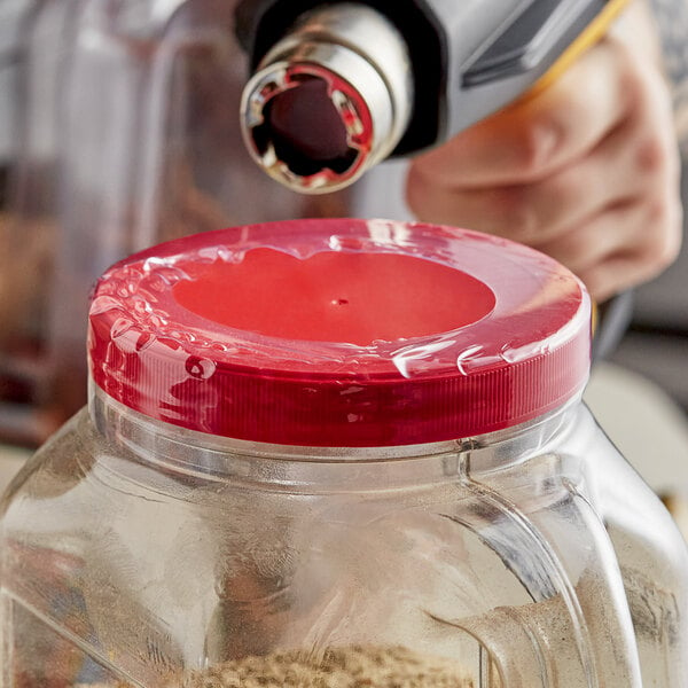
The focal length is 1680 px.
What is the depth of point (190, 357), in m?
0.355
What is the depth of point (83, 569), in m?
0.384
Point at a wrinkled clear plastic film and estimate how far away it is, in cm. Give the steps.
Pixel: (341, 333)
Opposite edges: (93, 333), (588, 333)
Size in pixels = 588 - 93 = 495 px
Physical size ≈ 10.9 cm
Distance = focal length × physical size / size in pixels = 1680 × 10.9 / 495 = 37.0 cm
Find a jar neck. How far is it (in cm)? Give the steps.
Pixel: (322, 459)
Opposite edges: (95, 428), (549, 448)
Size in pixels = √((549 - 95)² + (448 - 428)²) = 454 px
Physical size ≈ 10.0 cm
Distance = focal length × physical size / size in pixels = 1680 × 10.0 / 454 = 37.0 cm
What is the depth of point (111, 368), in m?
0.370
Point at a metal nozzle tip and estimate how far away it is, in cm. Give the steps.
Pixel: (306, 127)
Opposite edges: (252, 78), (358, 176)
Size in pixels = √((358 - 252)² + (176 - 78)²) = 144 px
Physical size ≈ 3.6 cm
Distance = focal length × physical size / size in pixels = 1680 × 3.6 / 144 = 42.0 cm
